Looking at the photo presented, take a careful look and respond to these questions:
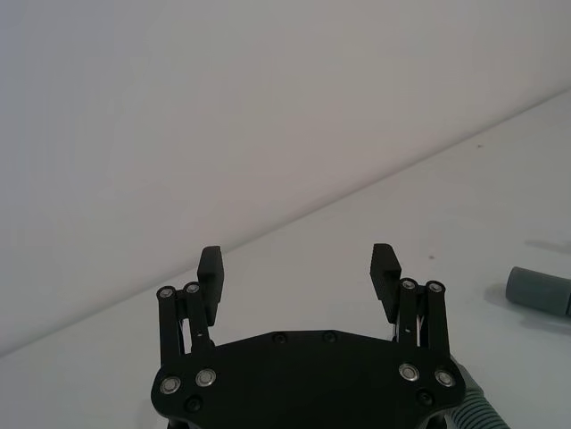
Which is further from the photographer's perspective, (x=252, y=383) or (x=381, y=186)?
(x=381, y=186)

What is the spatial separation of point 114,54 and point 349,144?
28.1 cm

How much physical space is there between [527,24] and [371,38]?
0.285m

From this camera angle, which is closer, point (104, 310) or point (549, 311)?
point (549, 311)

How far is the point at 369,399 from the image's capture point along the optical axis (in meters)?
0.086

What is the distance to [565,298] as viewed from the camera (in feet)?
0.762

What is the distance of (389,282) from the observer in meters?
0.141

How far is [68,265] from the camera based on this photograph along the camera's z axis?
350mm

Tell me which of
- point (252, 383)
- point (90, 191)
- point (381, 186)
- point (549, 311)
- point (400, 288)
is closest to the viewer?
point (252, 383)

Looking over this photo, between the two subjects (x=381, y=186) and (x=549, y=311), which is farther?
(x=381, y=186)

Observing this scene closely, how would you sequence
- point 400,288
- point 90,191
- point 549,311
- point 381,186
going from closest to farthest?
point 400,288 < point 549,311 < point 90,191 < point 381,186

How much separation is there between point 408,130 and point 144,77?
349 millimetres

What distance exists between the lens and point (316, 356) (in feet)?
0.318

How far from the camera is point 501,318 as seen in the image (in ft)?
0.829

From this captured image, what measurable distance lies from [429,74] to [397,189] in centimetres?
16.8

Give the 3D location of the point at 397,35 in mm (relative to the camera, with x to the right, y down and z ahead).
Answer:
(135, -216, 416)

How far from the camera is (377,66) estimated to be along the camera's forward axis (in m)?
0.422

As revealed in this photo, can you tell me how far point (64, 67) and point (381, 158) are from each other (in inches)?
14.87

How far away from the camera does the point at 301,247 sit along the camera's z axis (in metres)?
0.356

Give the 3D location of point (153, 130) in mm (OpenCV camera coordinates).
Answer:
(-126, -81, 334)

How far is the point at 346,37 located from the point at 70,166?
0.311 meters

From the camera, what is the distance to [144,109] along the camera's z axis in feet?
1.056

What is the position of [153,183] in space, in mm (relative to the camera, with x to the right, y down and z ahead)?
(-133, -33, 355)
